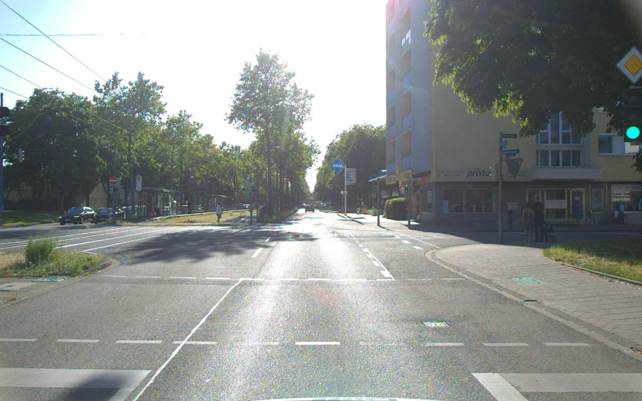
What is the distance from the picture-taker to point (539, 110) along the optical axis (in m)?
15.6

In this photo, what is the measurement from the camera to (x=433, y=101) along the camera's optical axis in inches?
1557

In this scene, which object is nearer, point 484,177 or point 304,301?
point 304,301

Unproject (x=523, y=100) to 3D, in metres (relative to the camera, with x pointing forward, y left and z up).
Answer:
(14.30, -5.22, 2.45)

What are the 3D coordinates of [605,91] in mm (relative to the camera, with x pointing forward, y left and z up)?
(19219, -9935, 3583)

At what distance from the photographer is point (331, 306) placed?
8137 millimetres

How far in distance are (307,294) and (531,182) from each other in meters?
35.4

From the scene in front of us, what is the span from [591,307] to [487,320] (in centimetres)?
186

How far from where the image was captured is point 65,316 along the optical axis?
23.5 feet

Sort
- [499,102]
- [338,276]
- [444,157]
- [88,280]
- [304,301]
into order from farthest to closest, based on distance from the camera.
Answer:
[444,157], [499,102], [338,276], [88,280], [304,301]

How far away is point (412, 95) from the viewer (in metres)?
40.2

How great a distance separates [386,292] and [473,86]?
21.2ft

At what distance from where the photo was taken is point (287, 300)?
8.46 metres

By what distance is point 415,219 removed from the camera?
45325 mm

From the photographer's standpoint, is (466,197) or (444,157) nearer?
(444,157)

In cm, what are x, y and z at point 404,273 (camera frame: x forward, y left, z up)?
(1190, -172, -160)

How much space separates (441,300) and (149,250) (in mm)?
10863

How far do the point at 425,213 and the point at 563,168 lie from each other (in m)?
10.6

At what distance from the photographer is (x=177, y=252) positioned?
16.3 metres

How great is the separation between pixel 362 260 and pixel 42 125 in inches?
2312

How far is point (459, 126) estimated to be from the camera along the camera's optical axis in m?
39.2

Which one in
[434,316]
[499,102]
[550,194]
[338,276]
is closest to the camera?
[434,316]

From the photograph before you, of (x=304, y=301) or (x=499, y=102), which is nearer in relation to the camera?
(x=304, y=301)
